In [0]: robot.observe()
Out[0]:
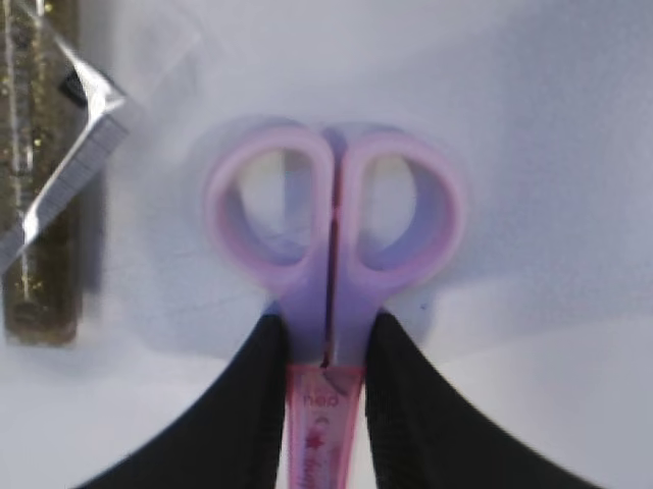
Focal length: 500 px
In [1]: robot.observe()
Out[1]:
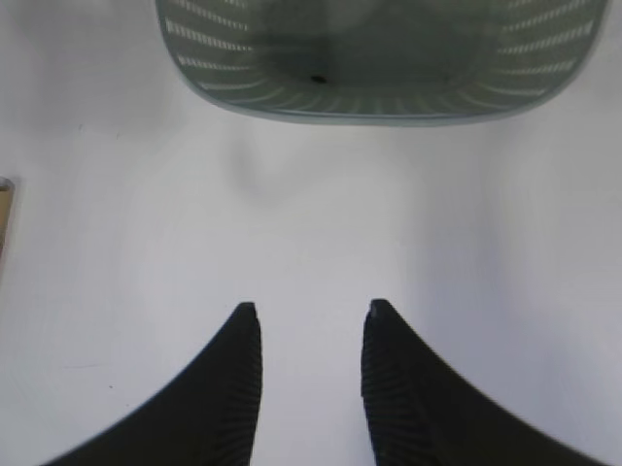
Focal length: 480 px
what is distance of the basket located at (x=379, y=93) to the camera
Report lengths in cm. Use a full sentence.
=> The depth of the basket located at (x=379, y=93) is 24.0 cm.
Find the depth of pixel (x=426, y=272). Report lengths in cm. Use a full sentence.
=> The depth of pixel (x=426, y=272) is 26.0 cm.
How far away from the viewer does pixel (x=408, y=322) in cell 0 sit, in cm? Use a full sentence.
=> In camera coordinates, pixel (x=408, y=322) in cell 0 has a depth of 11.8 cm.
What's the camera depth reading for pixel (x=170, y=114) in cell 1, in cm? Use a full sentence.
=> Pixel (x=170, y=114) in cell 1 sits 26.5 cm from the camera.
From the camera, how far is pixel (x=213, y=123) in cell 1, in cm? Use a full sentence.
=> Measured from the camera, pixel (x=213, y=123) in cell 1 is 26.2 cm away.
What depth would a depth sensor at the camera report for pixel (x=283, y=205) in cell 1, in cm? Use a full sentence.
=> The camera's distance to pixel (x=283, y=205) in cell 1 comes out to 26.4 cm.
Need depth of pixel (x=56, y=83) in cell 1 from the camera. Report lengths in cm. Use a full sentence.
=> The z-distance from the camera to pixel (x=56, y=83) in cell 1 is 27.0 cm.
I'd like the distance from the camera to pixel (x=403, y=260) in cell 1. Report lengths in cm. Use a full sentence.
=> Pixel (x=403, y=260) in cell 1 sits 26.1 cm from the camera.
